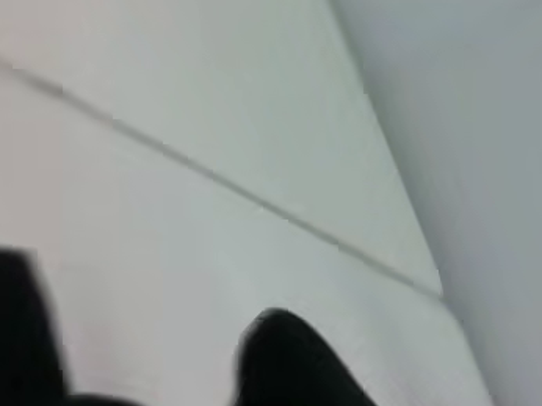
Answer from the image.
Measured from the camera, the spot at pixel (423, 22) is 33.0 inches away.
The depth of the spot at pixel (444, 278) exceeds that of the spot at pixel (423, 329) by 4.8 inches.
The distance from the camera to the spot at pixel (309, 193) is 22.8 inches.
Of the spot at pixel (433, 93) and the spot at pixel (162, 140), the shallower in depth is the spot at pixel (162, 140).
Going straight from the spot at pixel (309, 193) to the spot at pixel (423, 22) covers 12.7 inches.
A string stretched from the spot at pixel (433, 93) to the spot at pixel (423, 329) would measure 9.7 inches.
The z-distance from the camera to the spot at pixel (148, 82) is 17.7 inches.
